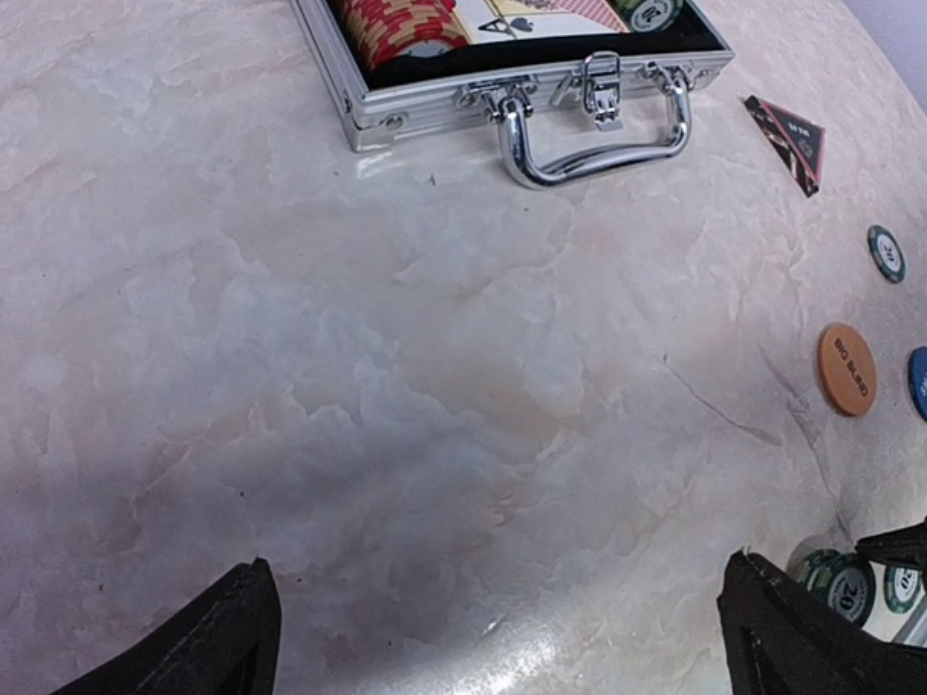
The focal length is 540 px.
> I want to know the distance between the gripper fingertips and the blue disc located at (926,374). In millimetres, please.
About 318 millimeters from the blue disc located at (926,374).
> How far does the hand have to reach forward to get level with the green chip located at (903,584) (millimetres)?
Close to 64 millimeters.
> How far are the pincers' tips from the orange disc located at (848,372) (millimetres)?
That's about 232 millimeters.
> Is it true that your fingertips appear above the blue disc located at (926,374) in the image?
No.
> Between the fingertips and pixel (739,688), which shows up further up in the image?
In the image, the fingertips appear further up.
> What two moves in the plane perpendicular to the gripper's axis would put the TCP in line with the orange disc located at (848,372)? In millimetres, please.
Aligning the claw with the orange disc located at (848,372) in the end effector's frame takes 182 millimeters right and 37 millimeters down.
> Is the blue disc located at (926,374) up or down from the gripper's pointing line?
To aim directly at the blue disc located at (926,374), the end effector must shift, in its own frame, down.
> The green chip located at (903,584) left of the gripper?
No
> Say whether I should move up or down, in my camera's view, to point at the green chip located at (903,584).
It's down.
